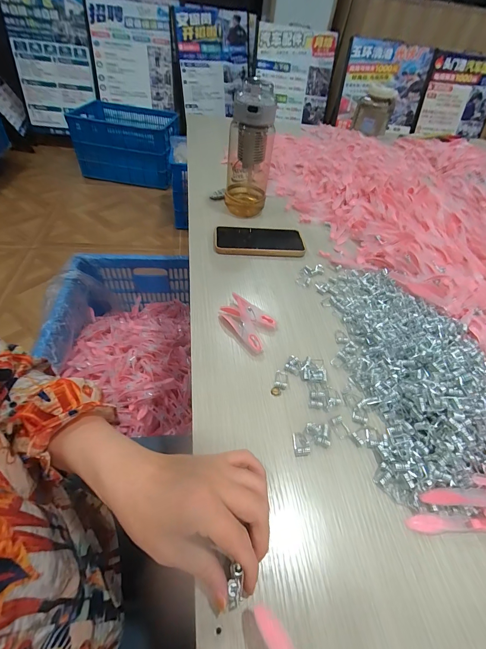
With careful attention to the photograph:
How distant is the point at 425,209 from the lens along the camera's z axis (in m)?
0.583

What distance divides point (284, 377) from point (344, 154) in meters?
0.673

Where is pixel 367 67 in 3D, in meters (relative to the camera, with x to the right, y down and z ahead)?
(0.827, -1.698, 1.984)

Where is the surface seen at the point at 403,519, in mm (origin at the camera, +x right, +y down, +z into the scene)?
(144, 175, 269)

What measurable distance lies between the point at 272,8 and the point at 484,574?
2.542 metres

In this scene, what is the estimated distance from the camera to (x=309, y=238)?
56.6 cm

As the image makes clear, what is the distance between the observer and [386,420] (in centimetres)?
33.1

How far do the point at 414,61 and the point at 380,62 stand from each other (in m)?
0.214

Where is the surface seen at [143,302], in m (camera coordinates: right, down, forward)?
(-0.376, -0.083, 1.139)

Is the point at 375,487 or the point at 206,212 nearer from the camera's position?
the point at 375,487

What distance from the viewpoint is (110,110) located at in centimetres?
217.7

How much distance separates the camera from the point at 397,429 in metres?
0.320

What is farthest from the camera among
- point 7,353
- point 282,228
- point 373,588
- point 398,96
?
point 398,96

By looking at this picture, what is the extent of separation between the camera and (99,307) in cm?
107.6

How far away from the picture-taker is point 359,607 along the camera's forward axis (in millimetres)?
230

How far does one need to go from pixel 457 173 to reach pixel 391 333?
28.94 inches

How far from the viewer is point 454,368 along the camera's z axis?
32.8 centimetres

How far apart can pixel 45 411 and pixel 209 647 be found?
22.5 centimetres

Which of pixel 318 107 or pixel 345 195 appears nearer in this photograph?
pixel 345 195

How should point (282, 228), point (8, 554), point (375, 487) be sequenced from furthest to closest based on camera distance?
point (282, 228)
point (375, 487)
point (8, 554)

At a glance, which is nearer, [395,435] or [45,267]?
[395,435]

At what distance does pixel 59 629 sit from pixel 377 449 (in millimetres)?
316

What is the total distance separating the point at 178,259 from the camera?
3.393 feet
